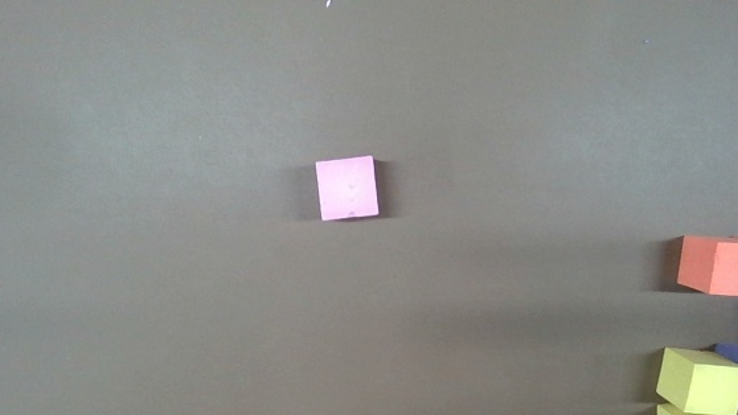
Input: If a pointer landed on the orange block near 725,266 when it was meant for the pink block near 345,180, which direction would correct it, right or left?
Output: Left.
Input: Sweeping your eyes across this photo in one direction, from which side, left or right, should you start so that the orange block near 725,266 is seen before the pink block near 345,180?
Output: Right.
